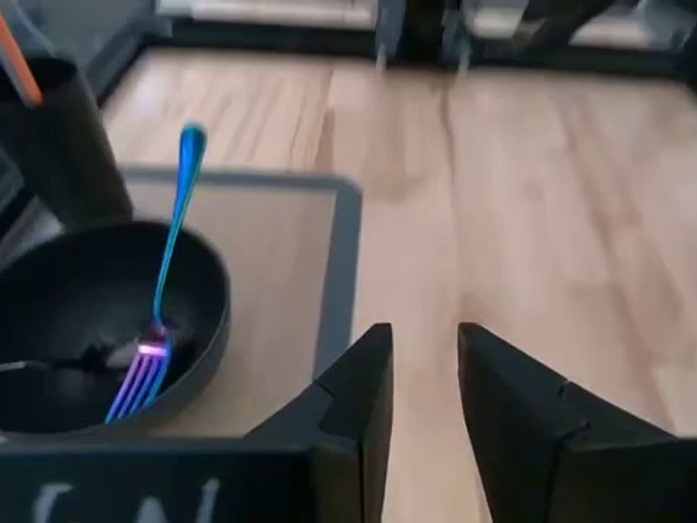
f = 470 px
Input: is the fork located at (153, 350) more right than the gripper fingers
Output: No.
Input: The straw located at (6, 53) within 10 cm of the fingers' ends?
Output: No.
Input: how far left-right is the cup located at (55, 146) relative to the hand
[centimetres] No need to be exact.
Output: Best guess: 24 cm left.
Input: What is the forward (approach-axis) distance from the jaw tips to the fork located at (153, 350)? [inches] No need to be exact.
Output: Around 7 in to go.
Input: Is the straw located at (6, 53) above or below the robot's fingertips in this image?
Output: In the image, the straw located at (6, 53) is above the robot's fingertips.
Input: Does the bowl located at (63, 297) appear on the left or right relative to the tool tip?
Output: Left!
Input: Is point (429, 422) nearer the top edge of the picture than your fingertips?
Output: No.
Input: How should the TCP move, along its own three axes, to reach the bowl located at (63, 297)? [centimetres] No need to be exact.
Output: It's 23 cm left, 7 cm down and 19 cm forward.
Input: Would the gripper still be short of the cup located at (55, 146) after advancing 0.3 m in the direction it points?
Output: No.
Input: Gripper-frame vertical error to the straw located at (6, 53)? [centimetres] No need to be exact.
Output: Move 8 cm up.
